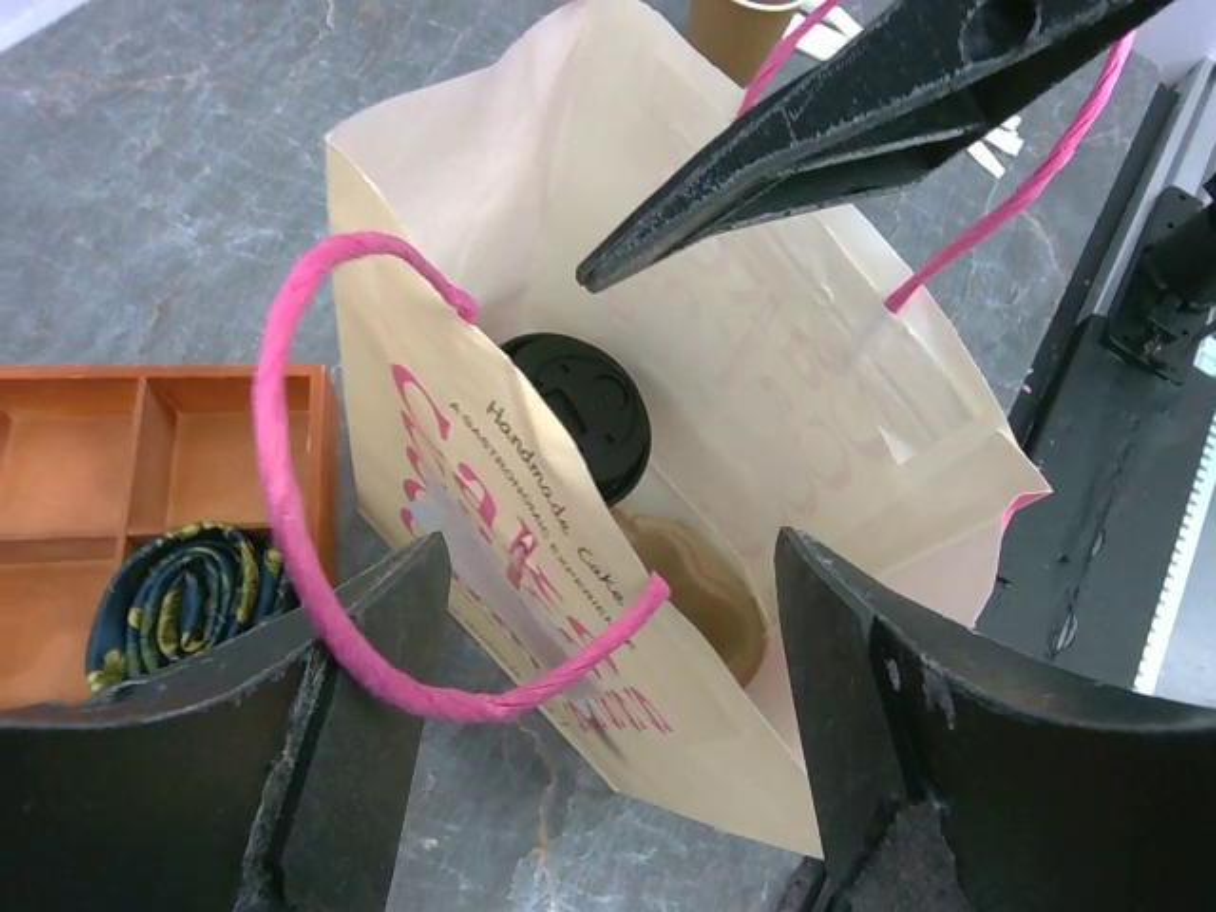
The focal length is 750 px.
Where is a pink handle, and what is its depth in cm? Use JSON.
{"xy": [386, 683], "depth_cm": 9.8}
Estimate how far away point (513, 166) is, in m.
0.249
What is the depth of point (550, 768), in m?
0.391
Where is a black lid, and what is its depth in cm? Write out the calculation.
Pixel: (589, 390)
Opposite edges: (547, 333), (641, 474)
Size in the image = sqrt((641 - 547)^2 + (474 - 333)^2) = 169 px
Physical size ≈ 7.6 cm
Depth = focal length * physical size / size in the image = 750 * 7.6 / 169 = 33.7 cm
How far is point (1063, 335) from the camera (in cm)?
56.7
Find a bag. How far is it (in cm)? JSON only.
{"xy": [829, 417], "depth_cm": 28.0}
